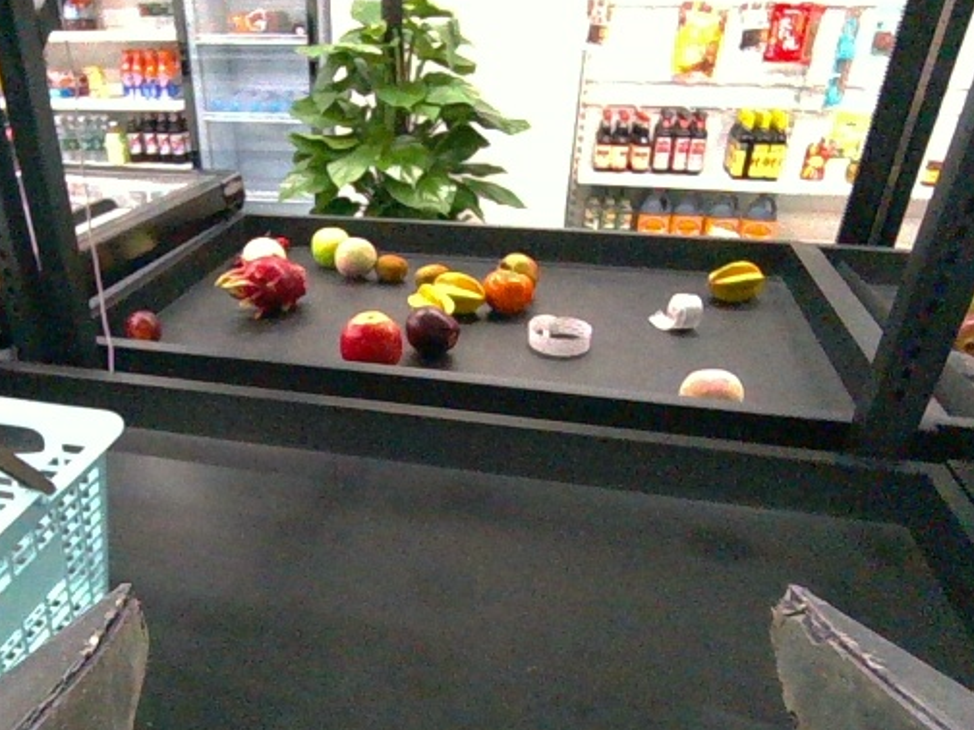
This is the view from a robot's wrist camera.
Across, is the pink dragon fruit at (267, 284) bigger than 0.072 m? True or false? -> True.
